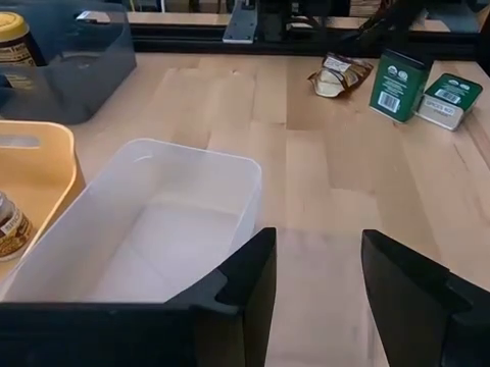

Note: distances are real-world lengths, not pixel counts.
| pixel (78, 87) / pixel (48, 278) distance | 26.6 cm |
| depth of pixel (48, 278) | 24.6 cm |
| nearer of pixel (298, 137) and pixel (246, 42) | Pixel (298, 137) |
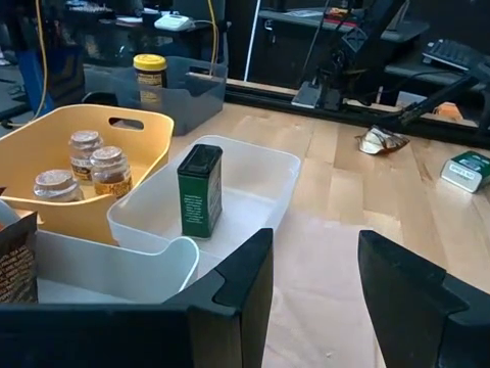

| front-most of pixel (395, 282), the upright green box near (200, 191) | Pixel (395, 282) |
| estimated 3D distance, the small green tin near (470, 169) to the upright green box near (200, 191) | 41.7 cm |
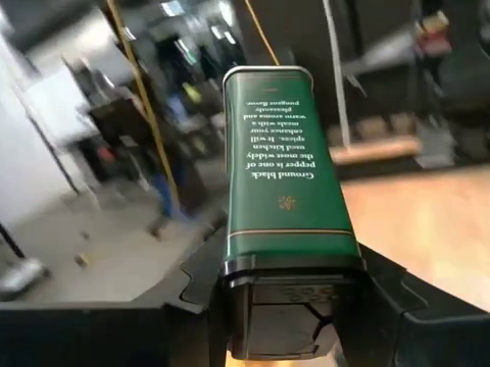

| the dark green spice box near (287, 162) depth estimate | 8.9 cm |
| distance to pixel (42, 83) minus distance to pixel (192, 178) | 56.3 cm |
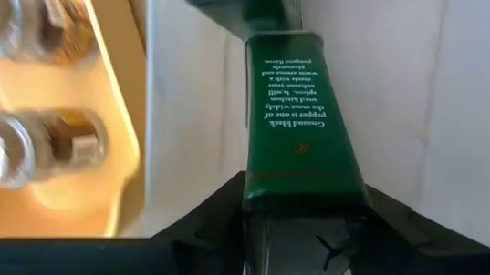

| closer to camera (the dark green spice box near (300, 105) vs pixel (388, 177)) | The dark green spice box near (300, 105) |
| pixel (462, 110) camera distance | 14.1 cm |
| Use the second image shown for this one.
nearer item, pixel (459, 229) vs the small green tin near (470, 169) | Pixel (459, 229) |
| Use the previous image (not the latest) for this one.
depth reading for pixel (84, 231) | 365.6 cm |
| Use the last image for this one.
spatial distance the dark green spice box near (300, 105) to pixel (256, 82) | 1.7 cm |
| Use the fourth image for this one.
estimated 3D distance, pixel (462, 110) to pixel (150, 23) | 17.6 cm |
